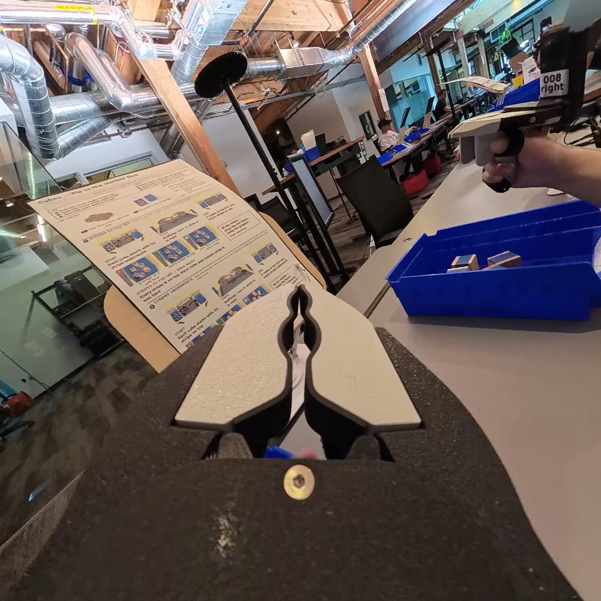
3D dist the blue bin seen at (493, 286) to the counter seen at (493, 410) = 188 mm
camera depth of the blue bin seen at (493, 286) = 401 mm
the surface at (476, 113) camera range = 4880 mm
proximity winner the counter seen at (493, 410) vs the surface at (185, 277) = The counter seen at (493, 410)
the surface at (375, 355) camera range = 84 mm
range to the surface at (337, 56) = 4910 mm
